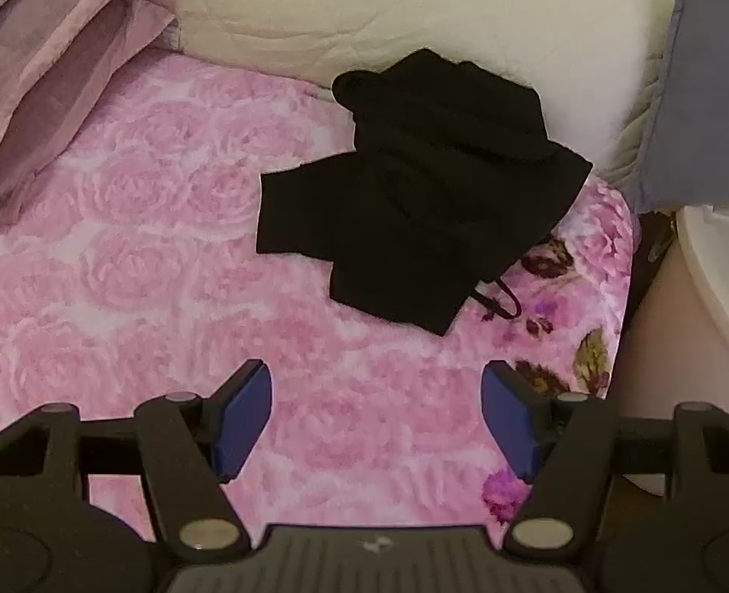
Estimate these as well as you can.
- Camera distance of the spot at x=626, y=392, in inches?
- 34.8 in
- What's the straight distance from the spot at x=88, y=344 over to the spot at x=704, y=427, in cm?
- 59.2 cm
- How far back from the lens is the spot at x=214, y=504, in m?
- 0.071 m
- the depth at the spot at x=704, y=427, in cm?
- 8.3 cm
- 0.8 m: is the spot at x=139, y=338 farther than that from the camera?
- no
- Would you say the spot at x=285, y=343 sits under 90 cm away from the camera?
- yes
